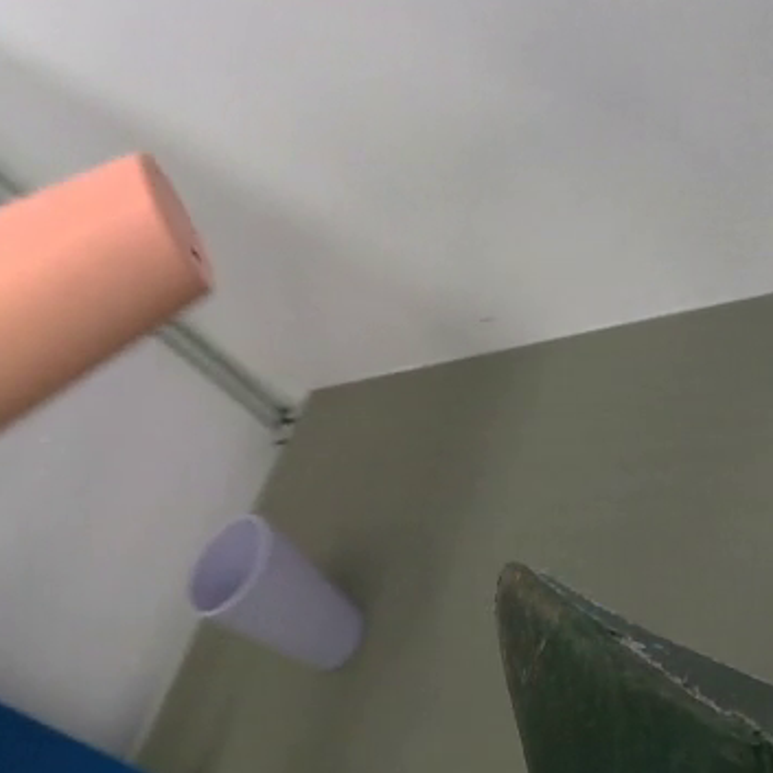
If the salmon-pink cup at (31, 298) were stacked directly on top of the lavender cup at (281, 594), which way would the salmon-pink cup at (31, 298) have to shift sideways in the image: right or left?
Right
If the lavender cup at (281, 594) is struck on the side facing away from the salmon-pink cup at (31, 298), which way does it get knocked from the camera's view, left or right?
Left
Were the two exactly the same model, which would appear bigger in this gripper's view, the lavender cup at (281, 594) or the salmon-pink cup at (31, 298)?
The salmon-pink cup
